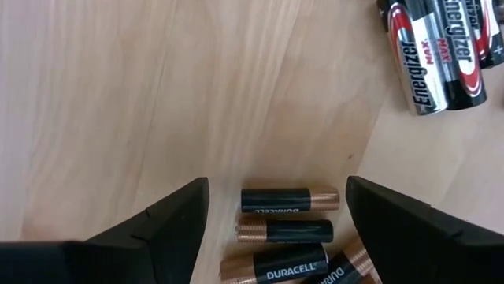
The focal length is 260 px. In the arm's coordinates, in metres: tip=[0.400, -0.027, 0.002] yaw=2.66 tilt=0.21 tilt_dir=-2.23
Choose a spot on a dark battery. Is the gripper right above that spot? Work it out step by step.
Dark battery: pixel (256, 229)
Spot straight below the gripper: (277, 187)
Error right in the image ≈ -0.009 m
Error up in the image ≈ -0.019 m
Image right, in the arm's axes = (cos(yaw), sin(yaw)) = (cos(2.66), sin(2.66)) = (-0.886, 0.463)
Image up, in the arm's axes = (-sin(yaw), cos(yaw)) = (-0.463, -0.886)
Move = error right * image right + error up * image up = -0.009 * (-0.886, 0.463) + (-0.019) * (-0.463, -0.886) = (0.017, 0.013) m
Goal = tip + move = (0.400, -0.027) + (0.017, 0.013) = (0.417, -0.014) m
Length of the move = sqrt(0.017^2 + 0.013^2) = 0.021 m
Lined up (within 0.02 m)? 0.021 >= 0.02, so no
